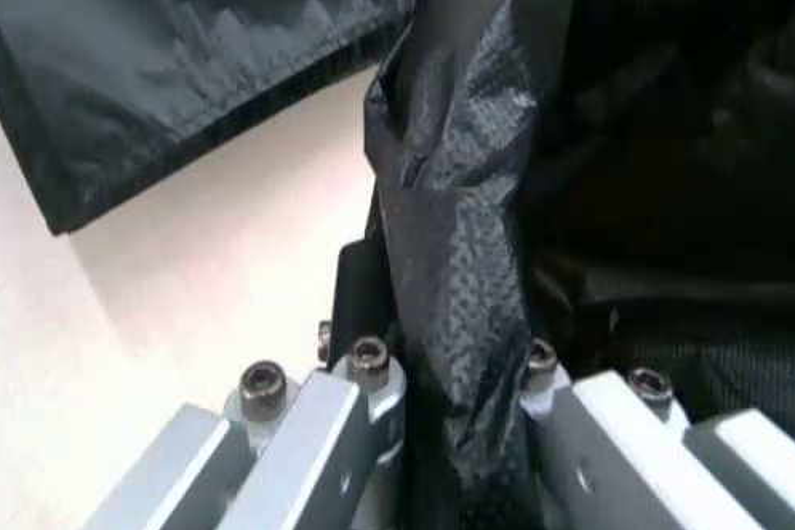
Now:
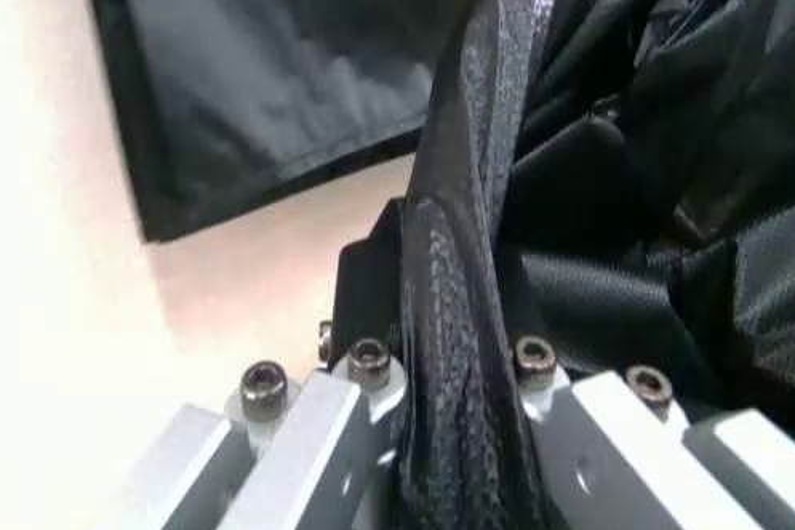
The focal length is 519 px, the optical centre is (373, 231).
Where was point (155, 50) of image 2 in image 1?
[23, 45]
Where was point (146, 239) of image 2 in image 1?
[54, 231]
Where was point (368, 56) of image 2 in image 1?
[255, 3]
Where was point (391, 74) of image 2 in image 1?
[281, 14]
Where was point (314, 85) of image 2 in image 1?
[200, 43]
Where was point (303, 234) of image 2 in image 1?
[229, 199]
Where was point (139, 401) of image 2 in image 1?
[89, 394]
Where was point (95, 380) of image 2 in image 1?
[39, 382]
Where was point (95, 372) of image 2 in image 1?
[38, 375]
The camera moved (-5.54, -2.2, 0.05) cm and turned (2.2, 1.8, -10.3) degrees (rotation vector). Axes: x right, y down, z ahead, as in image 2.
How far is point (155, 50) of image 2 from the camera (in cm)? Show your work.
Same point in image 1: (23, 45)
Lens distortion: small, but non-square pixels can throw off triangulation
Depth by eye: about 22.7 cm
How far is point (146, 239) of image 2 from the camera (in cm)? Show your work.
Same point in image 1: (54, 231)
Lens distortion: small
Without the rotation = (54, 231) rotated by (-2.2, -1.8, 10.3) degrees = (35, 191)
Disparity in x = 35 - 146 = -111 px
Pixels from centre = 35 - 373 = -338 px
Depth = (focal length * move right - pixels from centre * move ahead) / disparity = (519 * (-5.54) - (-338) * 0.05) / (-111) = (-2875.26 - (-16.9)) / (-111) = -2858.36 / (-111) = 25.8 cm
